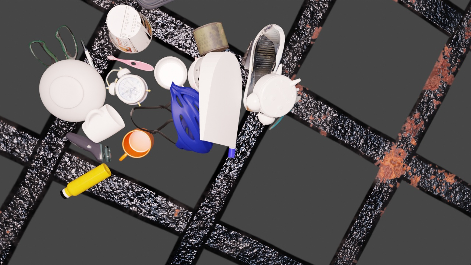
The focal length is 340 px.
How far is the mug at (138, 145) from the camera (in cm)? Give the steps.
Edge pixels: (121, 143), (153, 143)
Real size across the line of sight ≈ 9.2 cm
Apparent size = 153 - 121 = 32 px
Depth = focal length * real size / apparent size = 340 * 9.2 / 32 = 97.7 cm
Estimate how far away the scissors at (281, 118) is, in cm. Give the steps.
Edge pixels: (298, 89), (269, 130)
Real size across the line of sight ≈ 15.9 cm
Apparent size = sqrt((298 - 269)^2 + (130 - 89)^2) = 50 px
Depth = focal length * real size / apparent size = 340 * 15.9 / 50 = 108.1 cm
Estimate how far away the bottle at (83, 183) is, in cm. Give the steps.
Edge pixels: (61, 196), (109, 168)
Real size across the line of sight ≈ 16.0 cm
Apparent size = sqrt((109 - 61)^2 + (196 - 168)^2) = 56 px
Depth = focal length * real size / apparent size = 340 * 16.0 / 56 = 97.1 cm
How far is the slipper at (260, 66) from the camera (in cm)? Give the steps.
Edge pixels: (280, 26), (244, 106)
Real size across the line of sight ≈ 26.4 cm
Apparent size = sqrt((280 - 244)^2 + (106 - 26)^2) = 88 px
Depth = focal length * real size / apparent size = 340 * 26.4 / 88 = 102.0 cm
